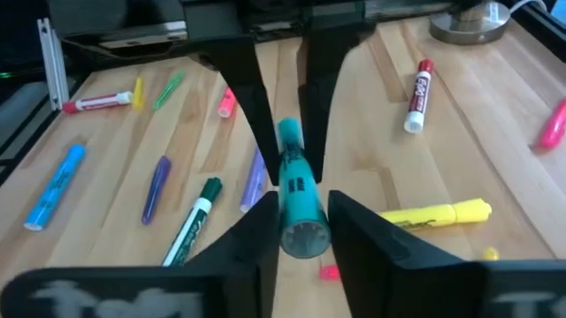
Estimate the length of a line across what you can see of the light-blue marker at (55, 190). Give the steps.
Physical size ≈ 12.1 cm
Edges: (31, 230), (83, 145)
Size in pixels = √((83 − 31)² + (230 − 145)²) = 100 px
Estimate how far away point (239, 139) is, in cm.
35.6
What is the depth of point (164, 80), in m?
0.484
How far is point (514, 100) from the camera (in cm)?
31.5
